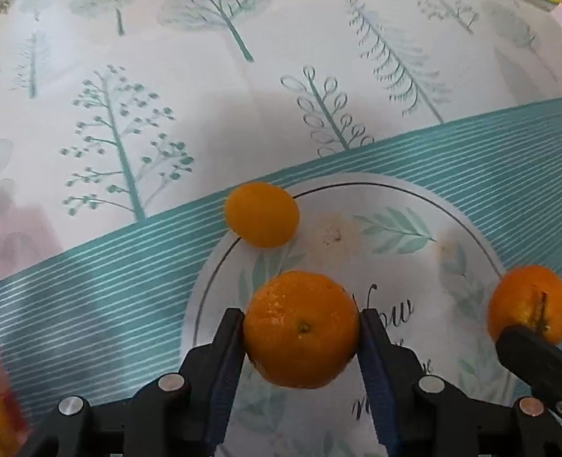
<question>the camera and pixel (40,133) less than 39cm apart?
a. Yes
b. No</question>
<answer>a</answer>
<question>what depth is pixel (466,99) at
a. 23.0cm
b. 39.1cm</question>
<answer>a</answer>
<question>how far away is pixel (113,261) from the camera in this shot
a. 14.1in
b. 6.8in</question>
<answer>b</answer>
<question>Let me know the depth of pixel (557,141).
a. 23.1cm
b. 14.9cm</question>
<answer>a</answer>
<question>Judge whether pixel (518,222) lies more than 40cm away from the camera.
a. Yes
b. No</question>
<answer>b</answer>
